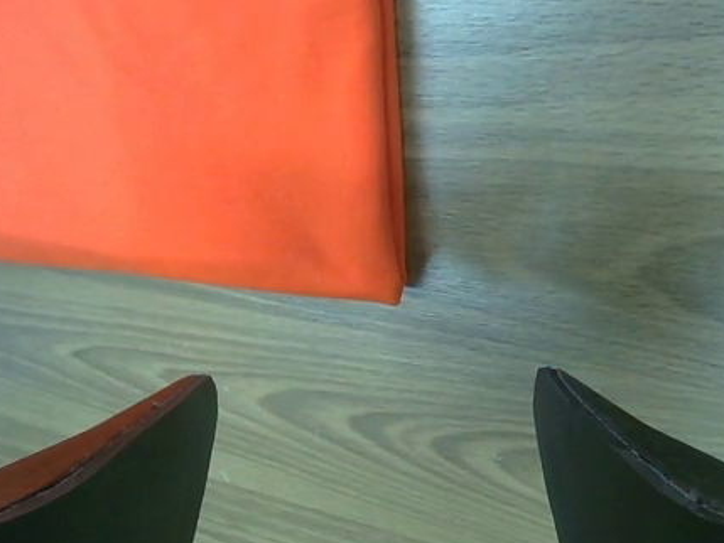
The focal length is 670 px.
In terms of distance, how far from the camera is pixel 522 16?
0.506 feet

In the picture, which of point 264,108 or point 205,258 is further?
point 205,258

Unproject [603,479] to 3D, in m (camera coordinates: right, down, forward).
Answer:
(0.037, 0.032, 0.098)

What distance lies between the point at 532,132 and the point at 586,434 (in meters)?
0.082

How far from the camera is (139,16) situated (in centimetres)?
19.2

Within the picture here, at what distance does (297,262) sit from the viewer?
0.644ft

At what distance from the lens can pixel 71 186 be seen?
0.223m

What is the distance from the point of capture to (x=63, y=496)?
8.3 cm

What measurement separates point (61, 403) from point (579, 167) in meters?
0.243

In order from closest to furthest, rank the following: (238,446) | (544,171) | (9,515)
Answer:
1. (9,515)
2. (544,171)
3. (238,446)

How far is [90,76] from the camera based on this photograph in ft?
0.677

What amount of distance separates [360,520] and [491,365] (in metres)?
0.087

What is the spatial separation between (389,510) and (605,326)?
0.105 m

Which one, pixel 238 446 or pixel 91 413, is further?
pixel 91 413

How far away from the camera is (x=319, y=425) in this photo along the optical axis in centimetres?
22.9

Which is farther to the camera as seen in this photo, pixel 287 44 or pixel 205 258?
pixel 205 258

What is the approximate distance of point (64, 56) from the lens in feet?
0.679

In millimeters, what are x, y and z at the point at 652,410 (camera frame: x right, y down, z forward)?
(77, 37, 171)

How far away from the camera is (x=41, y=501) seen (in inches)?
3.16

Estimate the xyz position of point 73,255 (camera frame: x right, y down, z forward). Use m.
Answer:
(-0.100, -0.005, 0.236)

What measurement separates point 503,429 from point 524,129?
0.088 m

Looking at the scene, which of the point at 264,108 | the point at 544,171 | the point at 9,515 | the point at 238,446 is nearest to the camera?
the point at 9,515

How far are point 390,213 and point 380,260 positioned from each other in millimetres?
13
